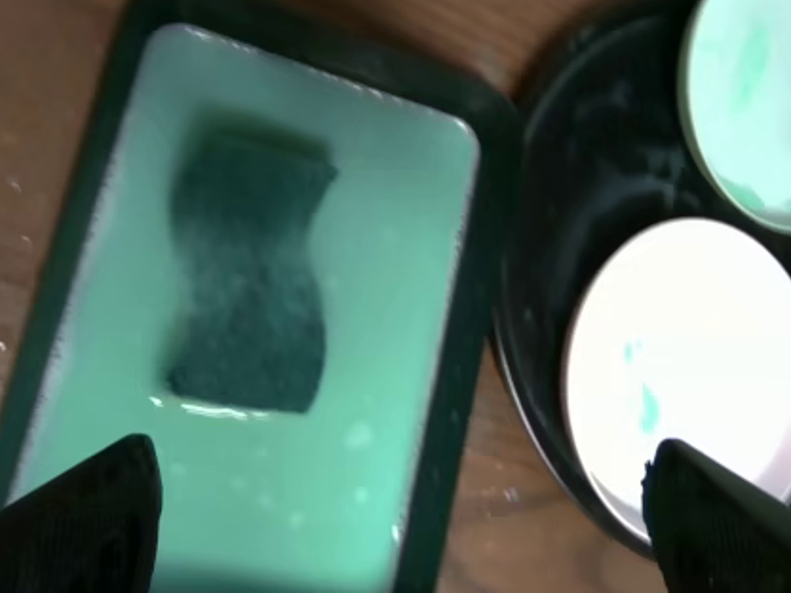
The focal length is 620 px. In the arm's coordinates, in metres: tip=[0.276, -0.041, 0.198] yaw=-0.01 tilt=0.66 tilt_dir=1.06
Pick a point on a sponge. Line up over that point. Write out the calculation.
Sponge: at (253, 185)
Where the gripper would land: (246, 368)
Gap right in the image ≈ 0.000 m
Gap up in the image ≈ 0.084 m
Image right, in the arm's axes = (cos(yaw), sin(yaw)) = (cos(-0.01), sin(-0.01)) = (1.000, -0.010)
Image up, in the arm's axes = (-sin(yaw), cos(yaw)) = (0.010, 1.000)
Move = gap right × image right + gap up × image up = 0.000 × (1.000, -0.010) + 0.084 × (0.010, 1.000) = (0.001, 0.084) m
Target = tip + move = (0.276, -0.041) + (0.001, 0.084) = (0.277, 0.043) m
Distance to move = √(0.001² + 0.084²) = 0.084 m
Lined up before the move (within 0.02 m)? 0.084 ≥ 0.02, so no
